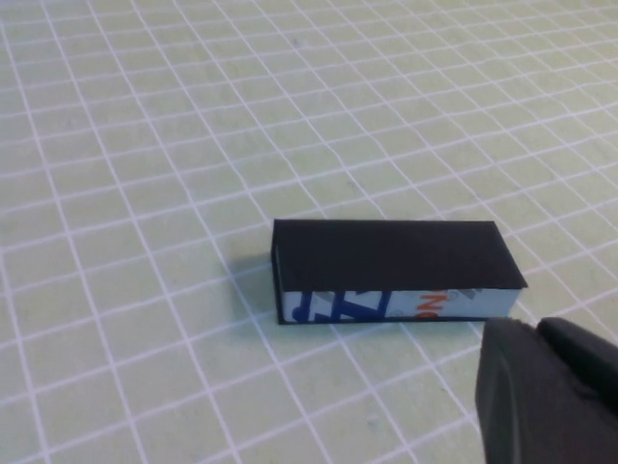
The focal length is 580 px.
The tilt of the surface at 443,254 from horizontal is 7 deg.
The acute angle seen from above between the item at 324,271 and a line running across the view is 5 deg.
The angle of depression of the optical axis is 47 deg.
